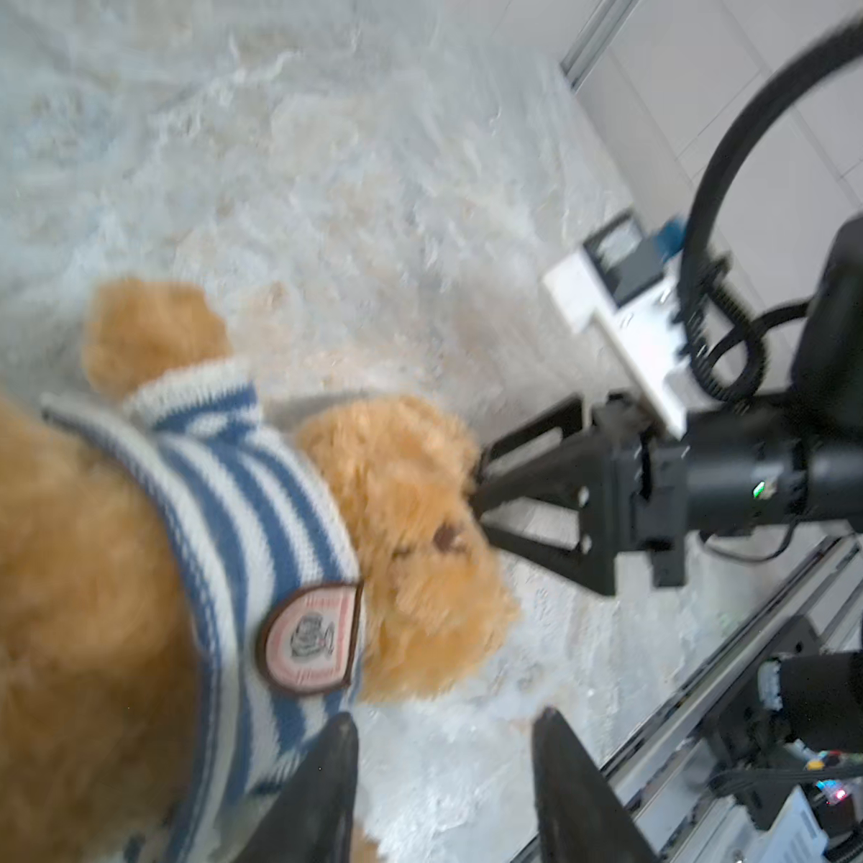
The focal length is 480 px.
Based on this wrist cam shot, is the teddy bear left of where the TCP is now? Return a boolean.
True
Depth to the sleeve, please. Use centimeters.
16.0 cm.
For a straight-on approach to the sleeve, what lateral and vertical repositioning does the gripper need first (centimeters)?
Left 7.8 cm; up 3.3 cm.
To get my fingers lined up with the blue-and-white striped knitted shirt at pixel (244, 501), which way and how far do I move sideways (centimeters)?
Left 5.6 cm.
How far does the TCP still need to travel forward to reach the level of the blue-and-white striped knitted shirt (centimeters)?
6.0 cm.
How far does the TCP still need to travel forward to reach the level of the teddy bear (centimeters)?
2.2 cm.
